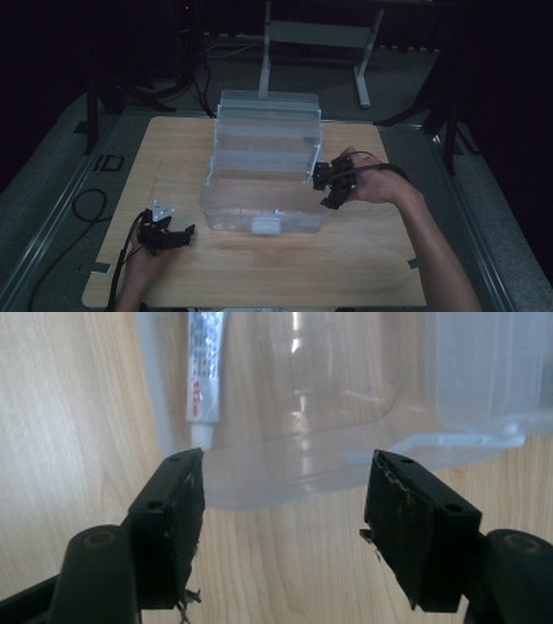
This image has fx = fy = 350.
Q1. Please tell me whether the point at (291, 450) or the point at (63, 338) is farther from the camera.
A1. The point at (291, 450).

Q2. Can you tell how far the point at (213, 390) is from the camera? [cm]
A2. 23.6 cm.

Q3. In this image, which is closer: the point at (308, 481) or the small white tube @ (207, 358)?
A3. The small white tube @ (207, 358).

Q4. Camera-to-point at (97, 562) range? [cm]
A4. 5.9 cm.

Q5. Please tell me the depth of the point at (91, 448) as seen from the camera. [cm]
A5. 22.2 cm.

